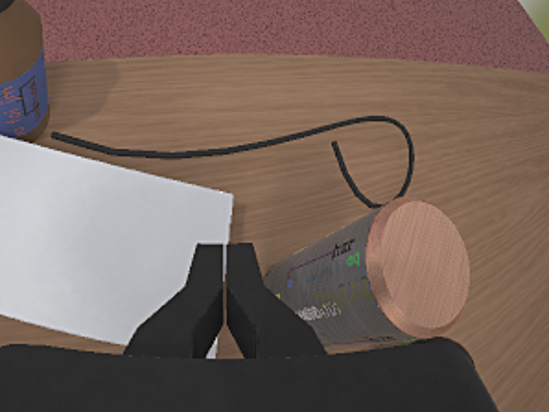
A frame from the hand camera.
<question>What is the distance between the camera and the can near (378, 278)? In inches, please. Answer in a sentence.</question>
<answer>The distance between the lens and the can near (378, 278) is 6.0 in.</answer>
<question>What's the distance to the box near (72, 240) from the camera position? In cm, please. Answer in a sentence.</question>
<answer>Looking through the camera, the box near (72, 240) is about 18.6 cm away.</answer>
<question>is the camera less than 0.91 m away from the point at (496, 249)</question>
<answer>yes</answer>
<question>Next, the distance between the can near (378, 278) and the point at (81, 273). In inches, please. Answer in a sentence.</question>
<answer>The vector from the can near (378, 278) to the point at (81, 273) has a length of 5.6 in.</answer>
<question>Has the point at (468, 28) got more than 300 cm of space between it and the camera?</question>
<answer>no</answer>
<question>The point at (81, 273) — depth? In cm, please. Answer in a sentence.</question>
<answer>The point at (81, 273) has a depth from the camera of 18.3 cm.</answer>
